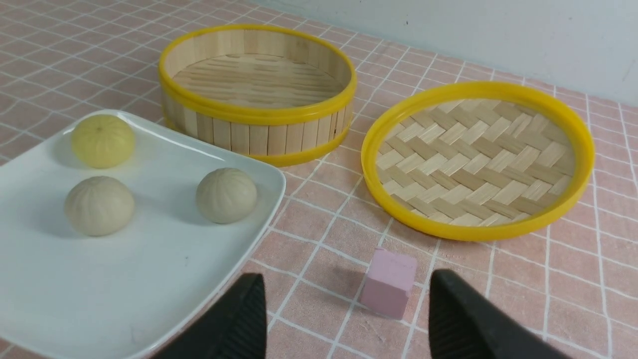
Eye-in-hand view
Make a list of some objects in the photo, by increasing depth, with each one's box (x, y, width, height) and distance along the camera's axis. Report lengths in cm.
1. white tray: [0, 110, 285, 249], 32.9 cm
2. pink block: [360, 248, 57, 72], 33.2 cm
3. beige ball: [64, 176, 71, 60], 35.9 cm
4. beige ball: [196, 168, 61, 56], 38.3 cm
5. yellow ball: [71, 115, 64, 54], 42.1 cm
6. woven bamboo lid: [376, 99, 198, 127], 48.1 cm
7. round bamboo basket: [362, 82, 232, 159], 48.3 cm
8. round bamboo basket: [159, 24, 197, 143], 54.5 cm

